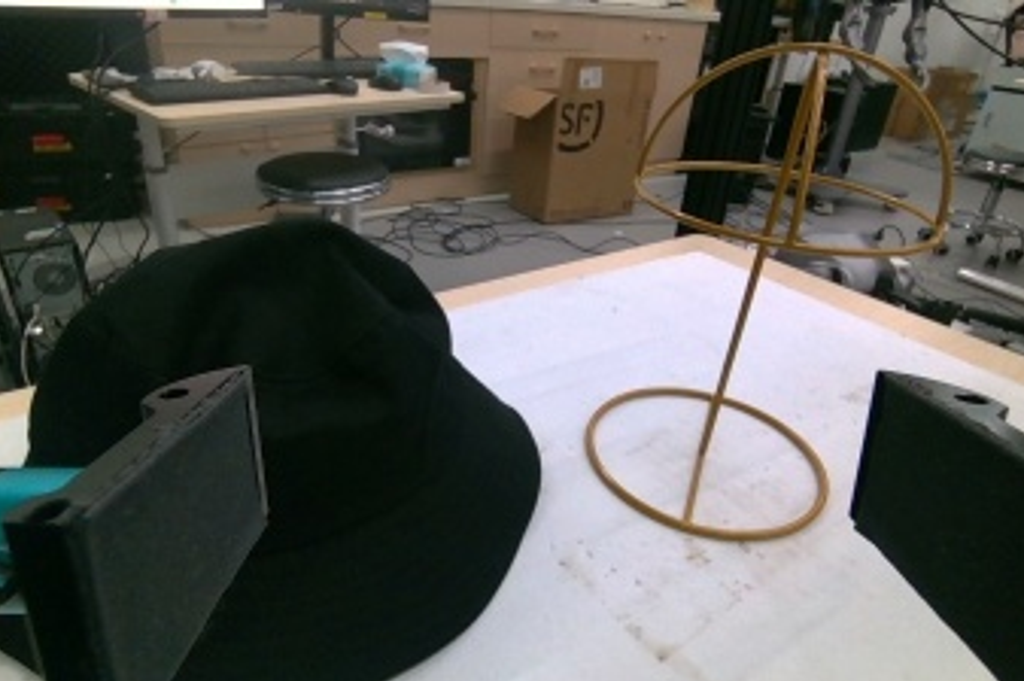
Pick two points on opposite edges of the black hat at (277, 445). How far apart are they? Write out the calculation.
Actual size ≈ 20.8 cm
Endpoints: (174, 250), (396, 669)
Size in the image = √((396 - 174)² + (669 - 250)²) = 474 px
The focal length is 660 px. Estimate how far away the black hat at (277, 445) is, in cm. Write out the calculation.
Distance from the camera = focal length · actual size / size in the image = 660 · 20.8 / 474 = 29.0 cm
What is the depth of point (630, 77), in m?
2.675
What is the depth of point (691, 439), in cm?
46.5
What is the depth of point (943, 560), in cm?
8.2
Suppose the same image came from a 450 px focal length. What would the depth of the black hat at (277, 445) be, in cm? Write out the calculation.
Distance from the camera = focal length · actual size / size in the image = 450 · 20.8 / 474 = 19.7 cm
